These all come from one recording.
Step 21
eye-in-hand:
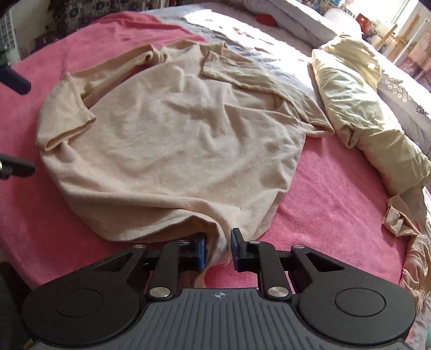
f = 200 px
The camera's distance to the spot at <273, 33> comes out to 25.1 inches.
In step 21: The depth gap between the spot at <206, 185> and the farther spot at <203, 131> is 1.5 inches.
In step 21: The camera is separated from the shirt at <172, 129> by 10.1 inches.
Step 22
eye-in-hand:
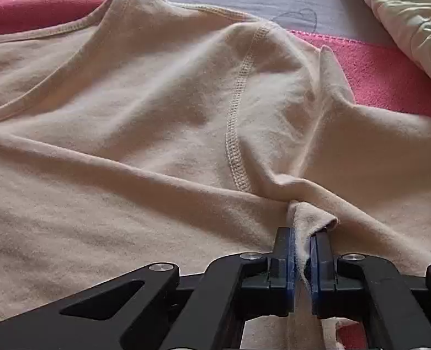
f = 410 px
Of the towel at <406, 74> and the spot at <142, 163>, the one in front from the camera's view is the spot at <142, 163>.
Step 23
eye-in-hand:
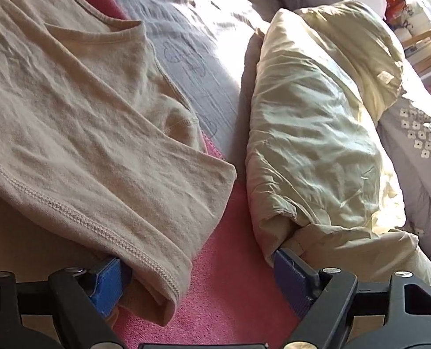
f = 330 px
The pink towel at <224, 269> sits 9.9 inches from the camera.
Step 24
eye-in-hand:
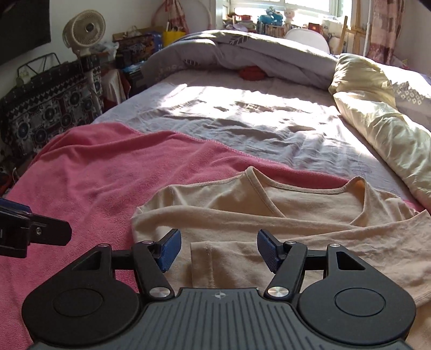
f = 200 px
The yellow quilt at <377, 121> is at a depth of 13.5 inches.
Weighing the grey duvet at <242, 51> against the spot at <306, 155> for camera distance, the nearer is the spot at <306, 155>.
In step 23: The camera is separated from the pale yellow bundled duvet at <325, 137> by 13.4 inches.
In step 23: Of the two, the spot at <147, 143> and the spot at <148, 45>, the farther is the spot at <148, 45>.
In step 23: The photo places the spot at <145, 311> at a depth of 6.3 inches.
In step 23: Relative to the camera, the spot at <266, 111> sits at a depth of 13.9 inches.
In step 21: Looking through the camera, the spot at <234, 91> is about 13.2 inches away.
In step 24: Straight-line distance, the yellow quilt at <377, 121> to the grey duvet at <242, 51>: 21.4 inches.
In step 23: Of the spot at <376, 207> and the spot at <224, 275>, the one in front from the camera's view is the spot at <224, 275>.
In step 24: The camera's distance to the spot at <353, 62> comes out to 19.9 inches.
